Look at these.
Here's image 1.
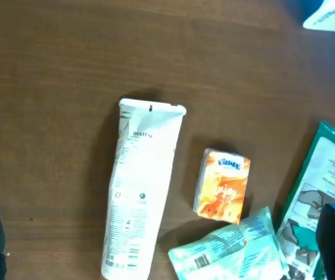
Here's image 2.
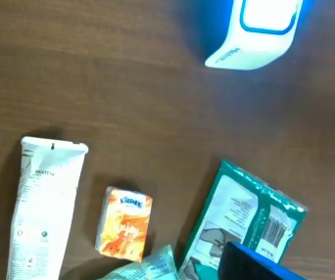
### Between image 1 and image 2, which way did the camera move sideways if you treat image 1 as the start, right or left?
Right.

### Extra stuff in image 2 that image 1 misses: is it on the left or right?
Right.

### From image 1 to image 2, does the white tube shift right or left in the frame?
Left.

